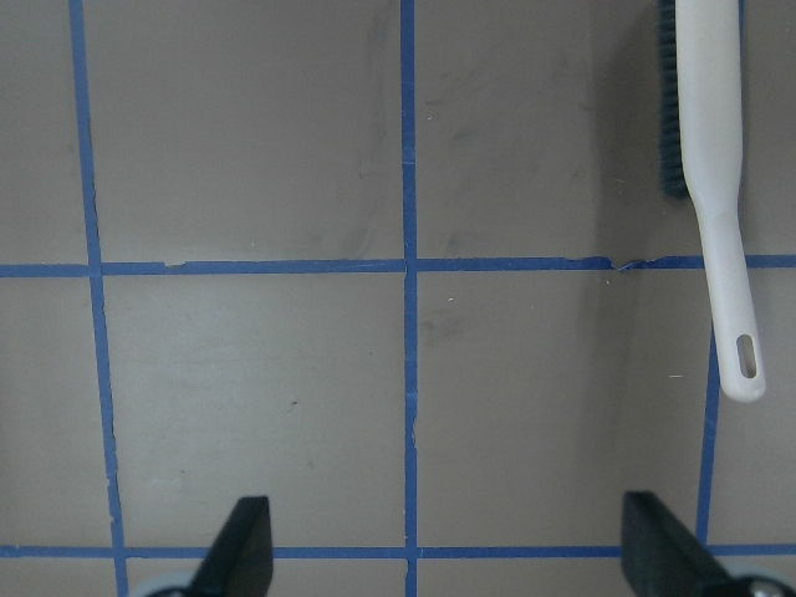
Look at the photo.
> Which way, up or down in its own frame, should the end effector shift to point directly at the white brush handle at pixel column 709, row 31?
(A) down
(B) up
B
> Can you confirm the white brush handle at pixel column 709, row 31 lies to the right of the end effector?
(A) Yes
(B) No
A
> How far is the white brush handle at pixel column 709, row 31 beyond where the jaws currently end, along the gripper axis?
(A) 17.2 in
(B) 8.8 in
B
